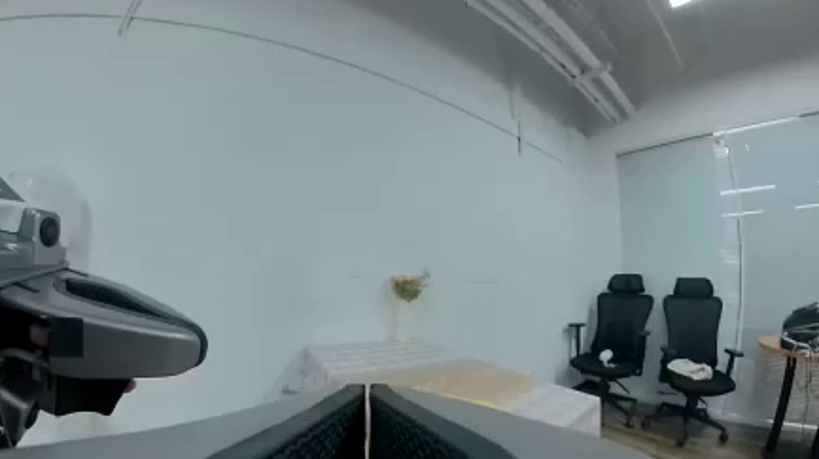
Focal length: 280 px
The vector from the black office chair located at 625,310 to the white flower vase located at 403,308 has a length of 2.111 meters.
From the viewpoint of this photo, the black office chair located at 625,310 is 1.952 meters away.
